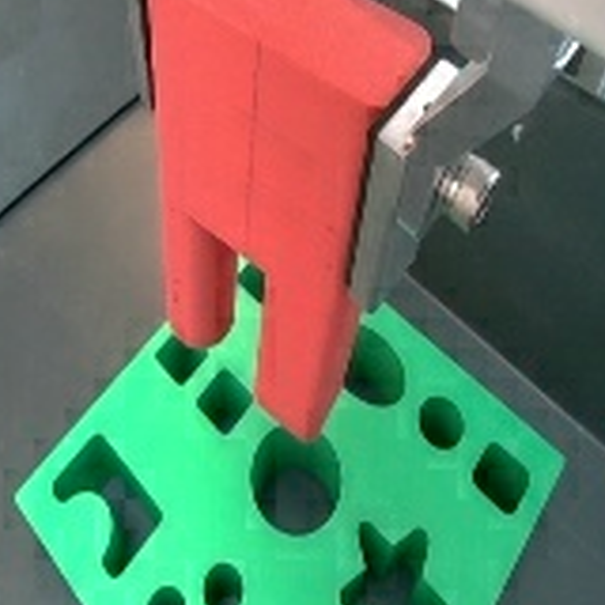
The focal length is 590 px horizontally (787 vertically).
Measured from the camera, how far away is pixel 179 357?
39.8cm

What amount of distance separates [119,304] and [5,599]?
179 millimetres

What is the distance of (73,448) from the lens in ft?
1.15

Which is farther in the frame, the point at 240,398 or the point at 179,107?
the point at 240,398

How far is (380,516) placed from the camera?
1.122ft

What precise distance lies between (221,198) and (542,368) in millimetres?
348

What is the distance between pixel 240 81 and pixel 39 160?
0.46m

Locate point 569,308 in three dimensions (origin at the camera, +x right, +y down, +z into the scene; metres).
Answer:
(0.171, 0.002, 0.401)

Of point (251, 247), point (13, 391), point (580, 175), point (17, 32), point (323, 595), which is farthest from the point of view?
point (17, 32)

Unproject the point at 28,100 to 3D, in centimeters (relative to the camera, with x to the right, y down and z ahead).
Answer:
(-25.1, -13.9, 51.2)

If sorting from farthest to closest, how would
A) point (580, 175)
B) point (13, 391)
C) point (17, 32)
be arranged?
point (17, 32), point (13, 391), point (580, 175)

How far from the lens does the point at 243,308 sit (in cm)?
40.1

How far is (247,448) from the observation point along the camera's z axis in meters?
0.36

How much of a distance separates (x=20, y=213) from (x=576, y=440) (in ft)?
1.50

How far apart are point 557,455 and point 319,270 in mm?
281

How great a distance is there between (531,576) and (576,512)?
1.86 inches

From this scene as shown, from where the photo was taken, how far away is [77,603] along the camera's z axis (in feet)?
1.17

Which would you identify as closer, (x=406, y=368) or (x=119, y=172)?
(x=406, y=368)

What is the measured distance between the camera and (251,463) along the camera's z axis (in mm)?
352

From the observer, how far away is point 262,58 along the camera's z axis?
112mm

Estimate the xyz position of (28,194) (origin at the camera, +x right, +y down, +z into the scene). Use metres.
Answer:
(-0.247, -0.073, 0.507)

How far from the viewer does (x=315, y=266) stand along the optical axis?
0.13 metres

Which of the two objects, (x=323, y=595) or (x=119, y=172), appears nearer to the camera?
(x=323, y=595)
